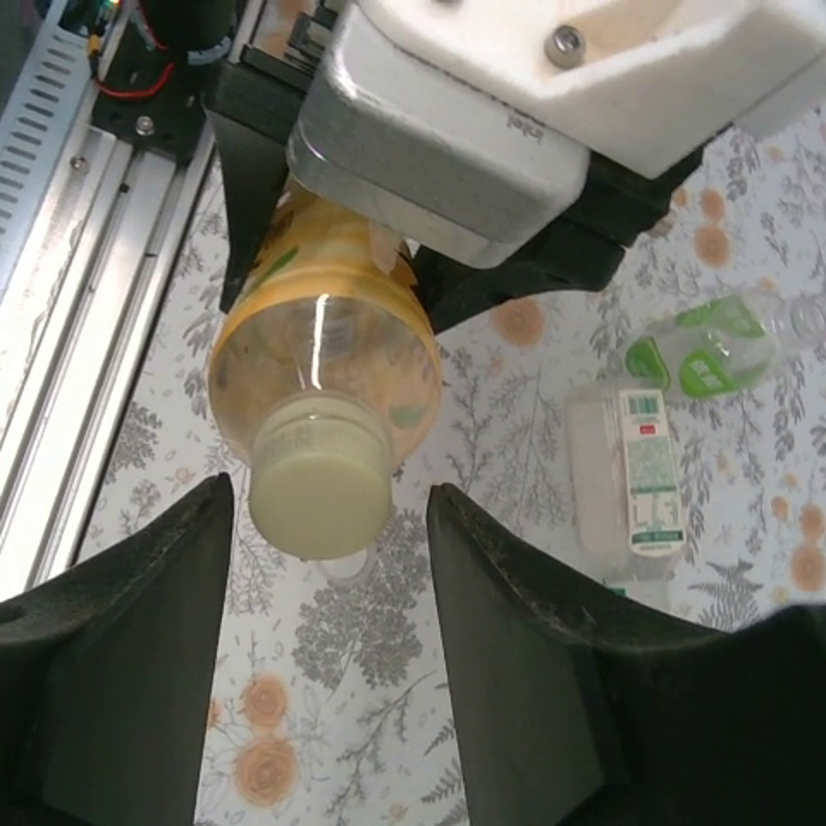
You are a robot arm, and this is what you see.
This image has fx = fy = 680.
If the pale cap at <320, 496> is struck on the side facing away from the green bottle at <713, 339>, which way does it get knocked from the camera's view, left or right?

right

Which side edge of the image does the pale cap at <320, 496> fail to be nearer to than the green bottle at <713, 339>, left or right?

right

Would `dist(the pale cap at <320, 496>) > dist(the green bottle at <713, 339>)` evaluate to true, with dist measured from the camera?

no

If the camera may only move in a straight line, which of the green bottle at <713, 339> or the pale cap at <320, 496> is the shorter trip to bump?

the pale cap

